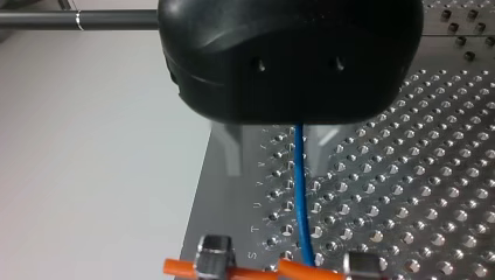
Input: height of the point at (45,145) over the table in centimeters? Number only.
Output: 0
